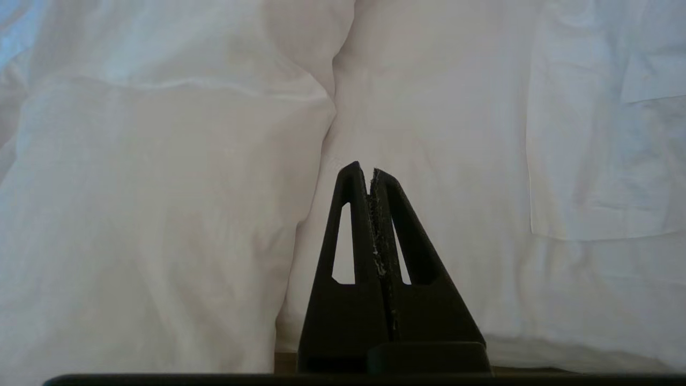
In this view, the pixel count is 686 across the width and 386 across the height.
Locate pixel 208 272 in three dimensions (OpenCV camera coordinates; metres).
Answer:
(-0.113, 0.063, 0.283)

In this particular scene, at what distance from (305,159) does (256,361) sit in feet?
0.61

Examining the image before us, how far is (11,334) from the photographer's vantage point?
262 millimetres

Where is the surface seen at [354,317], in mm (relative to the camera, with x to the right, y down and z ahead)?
(2, 27, 76)

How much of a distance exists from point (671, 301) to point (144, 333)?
1.282ft

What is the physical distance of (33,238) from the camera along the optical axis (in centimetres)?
28.3

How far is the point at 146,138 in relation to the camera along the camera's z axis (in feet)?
1.00

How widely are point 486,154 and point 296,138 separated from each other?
17.0 cm

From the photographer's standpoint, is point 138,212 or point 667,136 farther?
point 138,212

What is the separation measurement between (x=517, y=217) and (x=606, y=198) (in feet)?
0.20

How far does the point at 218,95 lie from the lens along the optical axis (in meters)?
0.33

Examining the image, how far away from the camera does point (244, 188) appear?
29.4 cm

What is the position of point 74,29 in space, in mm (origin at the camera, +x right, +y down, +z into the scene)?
(-293, -180, 366)

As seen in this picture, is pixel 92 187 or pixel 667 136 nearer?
pixel 667 136

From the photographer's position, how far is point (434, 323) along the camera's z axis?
0.07 m

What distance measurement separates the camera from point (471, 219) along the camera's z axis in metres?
0.28

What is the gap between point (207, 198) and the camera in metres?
0.29

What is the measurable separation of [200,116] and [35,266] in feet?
0.59

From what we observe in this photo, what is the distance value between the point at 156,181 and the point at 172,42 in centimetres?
14.9

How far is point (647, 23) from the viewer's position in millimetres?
240
